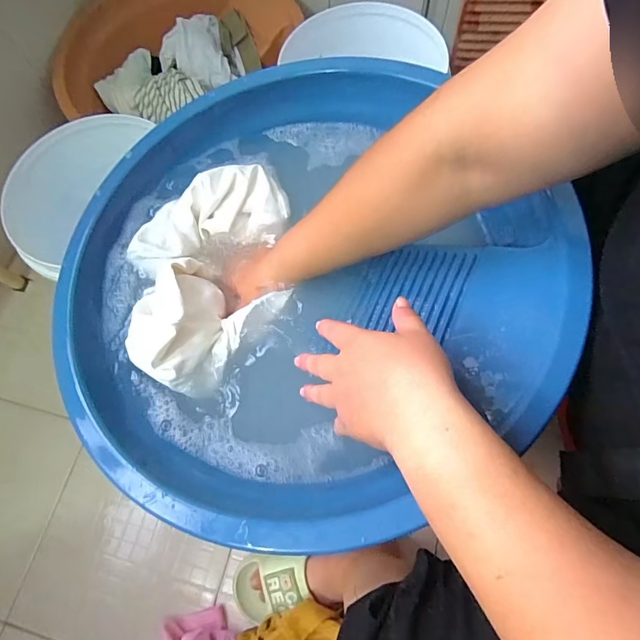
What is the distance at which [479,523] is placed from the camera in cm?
19.9

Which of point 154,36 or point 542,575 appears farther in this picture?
point 154,36

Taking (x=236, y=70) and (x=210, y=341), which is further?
(x=236, y=70)

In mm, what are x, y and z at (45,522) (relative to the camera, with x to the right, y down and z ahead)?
(-444, 328, 669)

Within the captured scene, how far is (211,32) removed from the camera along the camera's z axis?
83.5cm

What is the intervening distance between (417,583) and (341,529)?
62 mm

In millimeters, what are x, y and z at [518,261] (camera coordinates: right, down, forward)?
(176, -52, 365)

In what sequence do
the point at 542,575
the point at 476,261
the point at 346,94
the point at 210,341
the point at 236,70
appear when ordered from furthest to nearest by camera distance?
the point at 236,70 > the point at 346,94 > the point at 210,341 > the point at 476,261 > the point at 542,575

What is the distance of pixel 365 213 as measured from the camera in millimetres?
344

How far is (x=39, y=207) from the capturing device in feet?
1.84

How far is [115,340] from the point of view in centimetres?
42.9

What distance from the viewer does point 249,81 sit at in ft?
1.56

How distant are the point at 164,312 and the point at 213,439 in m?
0.13

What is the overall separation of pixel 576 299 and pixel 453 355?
10.5cm

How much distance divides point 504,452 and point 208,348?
30.2 centimetres

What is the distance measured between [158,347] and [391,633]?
0.29 metres

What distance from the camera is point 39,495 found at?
2.252 feet

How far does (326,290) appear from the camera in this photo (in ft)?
1.43

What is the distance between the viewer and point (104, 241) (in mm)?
458

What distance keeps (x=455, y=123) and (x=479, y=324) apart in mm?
164

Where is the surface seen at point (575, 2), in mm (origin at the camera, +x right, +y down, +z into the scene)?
(134, -167, 217)

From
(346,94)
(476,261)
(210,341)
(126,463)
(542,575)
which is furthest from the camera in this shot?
(346,94)
